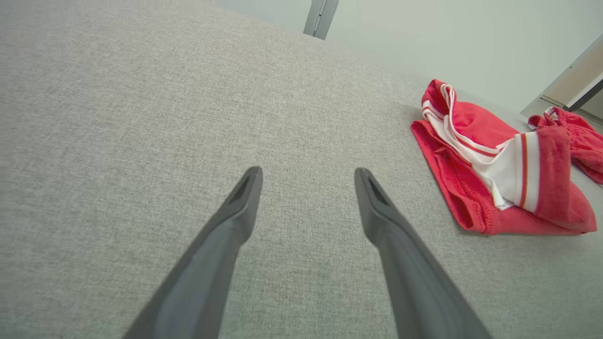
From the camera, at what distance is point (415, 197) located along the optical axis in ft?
0.664

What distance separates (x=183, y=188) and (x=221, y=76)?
0.131 meters

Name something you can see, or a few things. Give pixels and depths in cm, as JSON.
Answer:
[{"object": "garment", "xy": [499, 159], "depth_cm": 21.2}]

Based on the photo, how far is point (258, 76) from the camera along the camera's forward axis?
246 mm

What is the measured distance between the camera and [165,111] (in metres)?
0.179

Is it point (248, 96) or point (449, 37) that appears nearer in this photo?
point (248, 96)

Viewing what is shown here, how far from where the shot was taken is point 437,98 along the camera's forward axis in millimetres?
261

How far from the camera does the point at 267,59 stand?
279mm

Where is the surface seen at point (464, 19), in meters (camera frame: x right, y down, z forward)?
(0.523, -0.462, 0.717)

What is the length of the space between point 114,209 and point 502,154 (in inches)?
12.25

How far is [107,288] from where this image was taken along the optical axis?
0.110 meters

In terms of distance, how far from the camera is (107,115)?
162 mm

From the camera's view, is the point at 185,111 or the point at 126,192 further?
the point at 185,111

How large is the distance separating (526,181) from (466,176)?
0.049 m

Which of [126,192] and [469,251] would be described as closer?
[126,192]

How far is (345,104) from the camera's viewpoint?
0.260 metres

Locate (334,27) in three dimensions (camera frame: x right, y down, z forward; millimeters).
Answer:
(101, -427, 719)

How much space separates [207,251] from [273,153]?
124 millimetres
